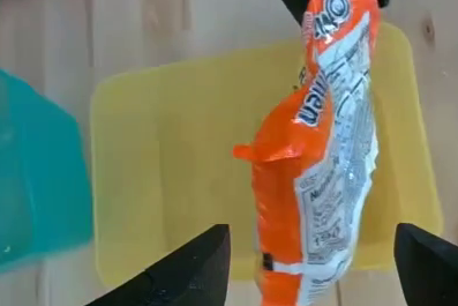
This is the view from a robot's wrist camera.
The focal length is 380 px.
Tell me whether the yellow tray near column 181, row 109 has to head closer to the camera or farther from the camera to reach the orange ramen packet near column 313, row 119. closer
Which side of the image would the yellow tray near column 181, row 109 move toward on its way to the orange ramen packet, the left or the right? right
